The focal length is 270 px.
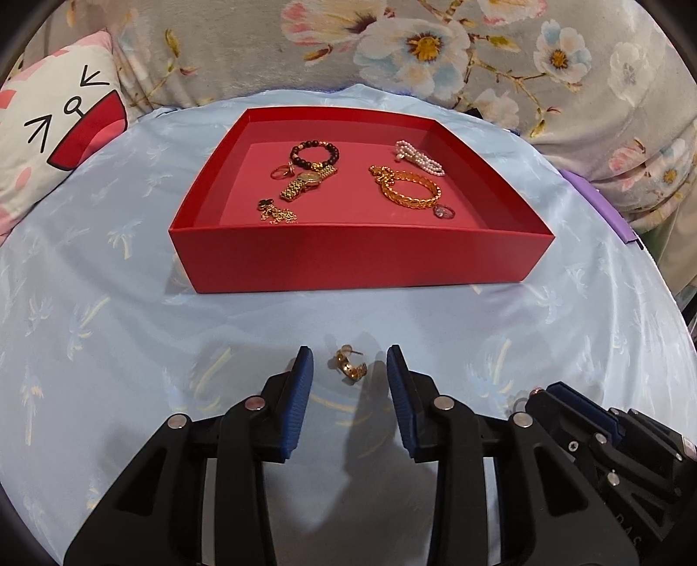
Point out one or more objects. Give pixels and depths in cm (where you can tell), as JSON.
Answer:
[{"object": "floral blanket", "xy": [392, 52]}, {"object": "cartoon pillow", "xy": [57, 131]}, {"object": "dark bead bracelet", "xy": [315, 155]}, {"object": "gold hoop earring", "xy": [350, 368]}, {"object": "red open box", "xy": [362, 257], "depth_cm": 14.0}, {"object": "gold watch", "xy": [307, 182], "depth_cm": 21.9}]

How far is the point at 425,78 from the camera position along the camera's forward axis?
1.321ft

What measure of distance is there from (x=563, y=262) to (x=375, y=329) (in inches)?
9.17

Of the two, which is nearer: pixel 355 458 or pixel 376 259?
pixel 355 458

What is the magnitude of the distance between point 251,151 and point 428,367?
0.949 feet

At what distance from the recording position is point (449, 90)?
1.389 feet

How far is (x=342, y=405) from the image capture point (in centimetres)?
11.6

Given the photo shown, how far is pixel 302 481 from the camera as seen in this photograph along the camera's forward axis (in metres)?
0.090

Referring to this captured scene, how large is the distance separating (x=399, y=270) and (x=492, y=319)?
74mm

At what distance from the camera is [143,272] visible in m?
0.148

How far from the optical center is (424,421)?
71 mm

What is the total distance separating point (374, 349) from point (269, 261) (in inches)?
2.80

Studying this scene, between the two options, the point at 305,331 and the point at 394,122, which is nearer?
the point at 305,331

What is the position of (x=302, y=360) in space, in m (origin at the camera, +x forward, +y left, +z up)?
(0.105, 0.019, -0.032)

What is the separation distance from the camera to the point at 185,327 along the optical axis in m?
0.129

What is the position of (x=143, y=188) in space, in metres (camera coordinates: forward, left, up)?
(0.214, 0.221, 0.102)

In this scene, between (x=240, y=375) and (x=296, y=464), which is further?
(x=240, y=375)

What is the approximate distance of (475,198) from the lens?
24.3cm
